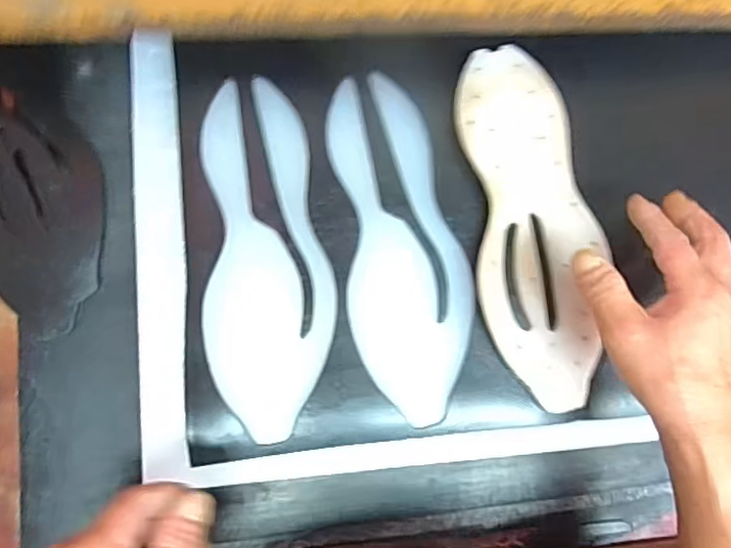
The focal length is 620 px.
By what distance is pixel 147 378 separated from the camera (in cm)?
46.8

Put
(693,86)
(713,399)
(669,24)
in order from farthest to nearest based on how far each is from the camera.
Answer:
(693,86) > (669,24) > (713,399)

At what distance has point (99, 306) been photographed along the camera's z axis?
0.50 m

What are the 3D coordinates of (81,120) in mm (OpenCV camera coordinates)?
(-226, -123, 508)

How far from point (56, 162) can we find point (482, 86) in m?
0.34

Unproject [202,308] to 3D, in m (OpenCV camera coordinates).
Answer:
(-0.122, 0.026, 0.474)

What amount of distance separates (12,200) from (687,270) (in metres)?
0.49

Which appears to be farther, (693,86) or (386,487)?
(693,86)

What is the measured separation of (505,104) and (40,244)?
0.38 metres

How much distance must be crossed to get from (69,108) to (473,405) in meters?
0.40

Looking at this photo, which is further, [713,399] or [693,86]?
[693,86]

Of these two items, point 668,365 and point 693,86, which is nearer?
point 668,365

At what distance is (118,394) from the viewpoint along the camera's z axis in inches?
19.72

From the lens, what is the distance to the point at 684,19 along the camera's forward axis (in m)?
0.47

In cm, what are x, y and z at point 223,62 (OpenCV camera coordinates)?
(-11.1, -16.5, 49.2)

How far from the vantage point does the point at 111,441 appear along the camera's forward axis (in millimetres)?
494

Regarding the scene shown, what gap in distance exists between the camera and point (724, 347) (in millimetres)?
350

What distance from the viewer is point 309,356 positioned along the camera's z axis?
0.47 m

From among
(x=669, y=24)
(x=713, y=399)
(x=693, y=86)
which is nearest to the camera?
(x=713, y=399)

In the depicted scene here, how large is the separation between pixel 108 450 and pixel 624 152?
0.61 m

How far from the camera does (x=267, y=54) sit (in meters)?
0.49

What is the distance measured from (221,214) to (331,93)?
0.428 ft

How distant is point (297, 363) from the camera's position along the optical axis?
47.1 centimetres
